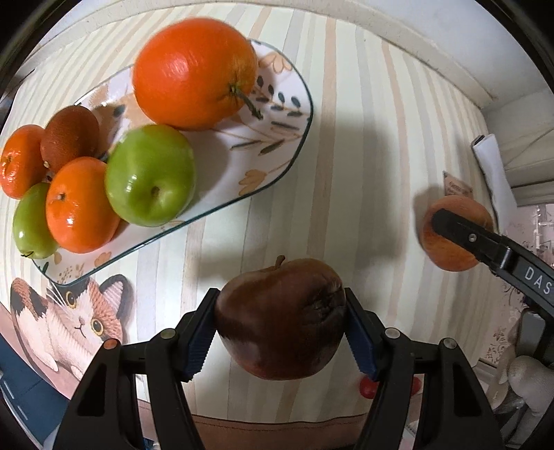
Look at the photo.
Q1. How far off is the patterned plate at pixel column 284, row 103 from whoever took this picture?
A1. ~13.2 cm

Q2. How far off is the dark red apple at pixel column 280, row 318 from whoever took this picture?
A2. ~7.7 cm

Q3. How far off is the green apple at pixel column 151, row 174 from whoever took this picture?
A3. ~8.1 cm

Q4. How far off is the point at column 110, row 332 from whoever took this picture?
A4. ~12.4 cm

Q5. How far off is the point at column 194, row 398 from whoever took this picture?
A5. ~13.3 cm

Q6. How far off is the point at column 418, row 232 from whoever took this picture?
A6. ~16.8 cm

